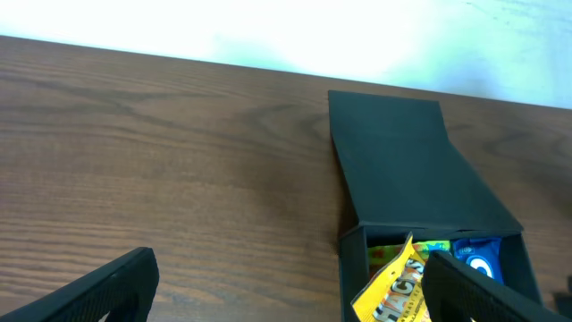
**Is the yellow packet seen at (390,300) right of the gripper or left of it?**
Right.

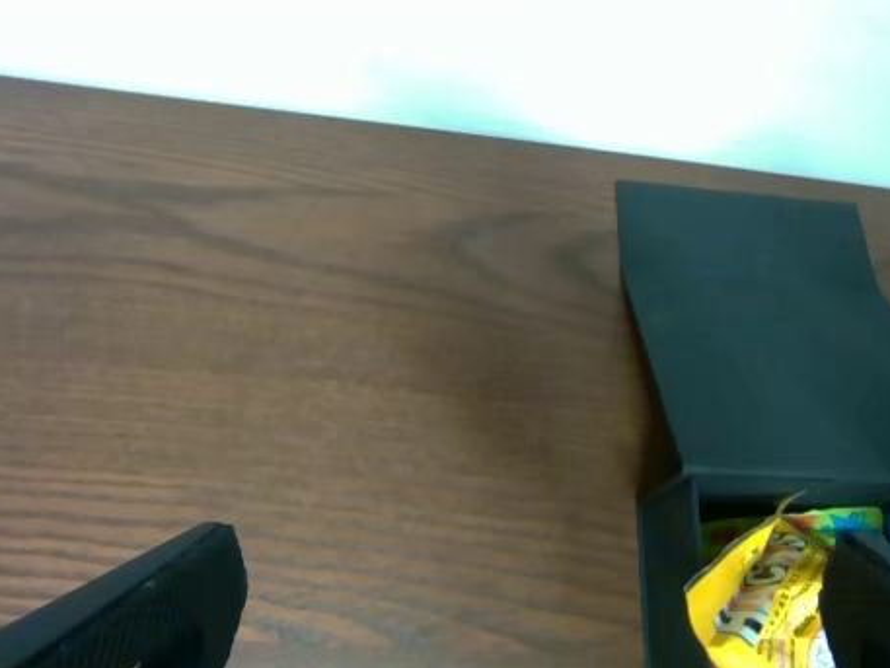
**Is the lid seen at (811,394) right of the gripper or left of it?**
Right.

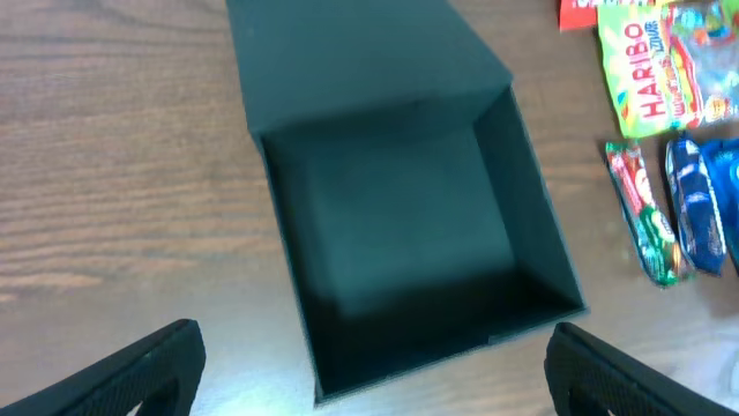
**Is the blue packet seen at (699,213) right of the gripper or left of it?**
Right.

